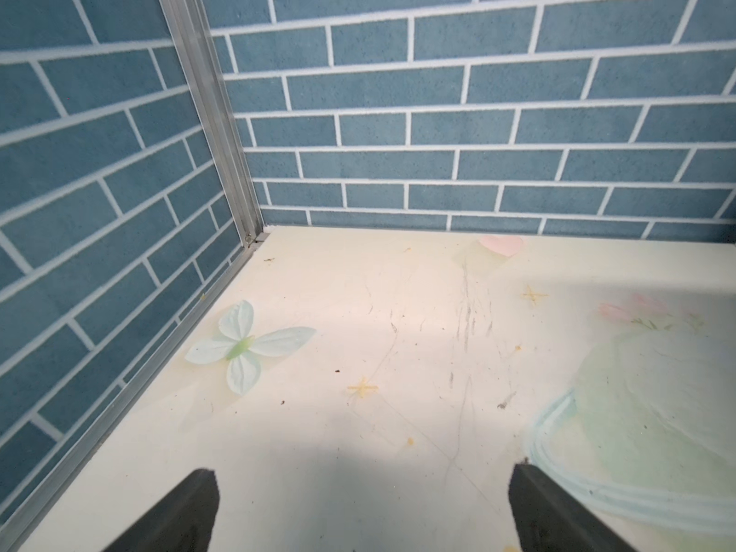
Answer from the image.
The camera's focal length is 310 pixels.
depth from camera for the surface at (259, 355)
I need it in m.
0.278 metres
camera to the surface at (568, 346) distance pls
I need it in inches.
10.6 inches
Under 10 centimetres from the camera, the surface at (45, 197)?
no
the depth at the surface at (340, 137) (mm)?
423 millimetres
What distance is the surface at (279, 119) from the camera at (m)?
0.427 metres
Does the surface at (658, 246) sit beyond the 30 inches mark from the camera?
no
